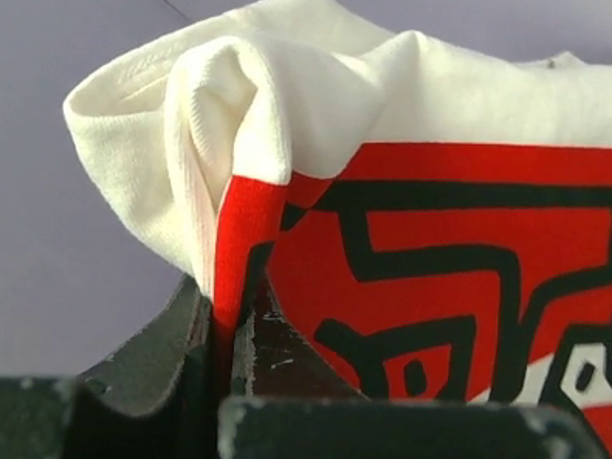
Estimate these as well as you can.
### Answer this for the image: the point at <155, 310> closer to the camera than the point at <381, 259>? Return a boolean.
false

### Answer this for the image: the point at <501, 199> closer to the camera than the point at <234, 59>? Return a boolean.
false

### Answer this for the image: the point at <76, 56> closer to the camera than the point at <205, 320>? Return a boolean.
false

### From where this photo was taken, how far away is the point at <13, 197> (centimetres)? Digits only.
28.5

